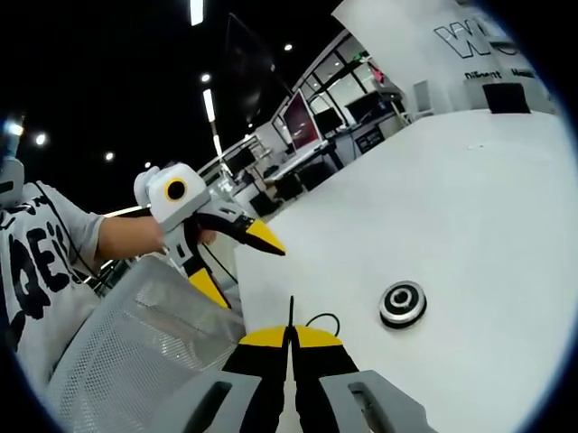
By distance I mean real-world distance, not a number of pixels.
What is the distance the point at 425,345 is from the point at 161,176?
12.08 inches

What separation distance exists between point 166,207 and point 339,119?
2.850 meters

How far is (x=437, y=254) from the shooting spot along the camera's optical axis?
16.1cm

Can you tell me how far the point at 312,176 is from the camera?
230.9cm

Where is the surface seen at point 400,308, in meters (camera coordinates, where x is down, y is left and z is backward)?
(0.064, -0.089, -0.127)

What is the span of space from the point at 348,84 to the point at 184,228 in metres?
4.031

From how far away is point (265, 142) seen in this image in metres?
4.796

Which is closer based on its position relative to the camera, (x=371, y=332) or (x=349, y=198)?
(x=371, y=332)

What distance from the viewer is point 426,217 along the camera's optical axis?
21.5 centimetres

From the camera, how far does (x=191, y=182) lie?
19.7 centimetres

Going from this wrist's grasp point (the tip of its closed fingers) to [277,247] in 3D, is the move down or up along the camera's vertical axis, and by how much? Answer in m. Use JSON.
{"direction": "up", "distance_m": 0.044}

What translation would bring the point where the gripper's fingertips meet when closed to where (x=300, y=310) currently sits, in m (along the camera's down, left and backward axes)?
(0.037, -0.007, -0.093)

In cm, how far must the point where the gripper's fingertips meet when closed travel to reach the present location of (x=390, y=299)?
8.2

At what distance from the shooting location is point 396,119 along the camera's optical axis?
5.802 ft

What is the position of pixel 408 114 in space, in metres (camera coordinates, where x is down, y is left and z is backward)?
(-1.396, -1.416, -1.658)

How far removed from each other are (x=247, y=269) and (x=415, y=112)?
2.426 m

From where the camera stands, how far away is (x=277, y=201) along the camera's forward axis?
3798 mm

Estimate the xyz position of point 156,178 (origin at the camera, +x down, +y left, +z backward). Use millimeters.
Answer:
(-60, 156, -177)

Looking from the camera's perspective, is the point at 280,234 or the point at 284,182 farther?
the point at 284,182

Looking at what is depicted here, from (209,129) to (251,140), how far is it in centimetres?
148.9

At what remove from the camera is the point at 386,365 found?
0.109m

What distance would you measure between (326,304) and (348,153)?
2.052 meters

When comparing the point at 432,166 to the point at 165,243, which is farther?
the point at 432,166

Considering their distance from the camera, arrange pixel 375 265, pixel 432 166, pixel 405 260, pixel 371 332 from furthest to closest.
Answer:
pixel 432 166 > pixel 375 265 > pixel 405 260 > pixel 371 332

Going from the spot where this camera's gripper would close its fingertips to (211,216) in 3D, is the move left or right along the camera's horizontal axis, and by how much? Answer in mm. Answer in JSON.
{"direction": "left", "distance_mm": 99}

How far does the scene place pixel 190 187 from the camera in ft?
0.644

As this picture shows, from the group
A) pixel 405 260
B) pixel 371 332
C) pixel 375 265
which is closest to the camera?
pixel 371 332
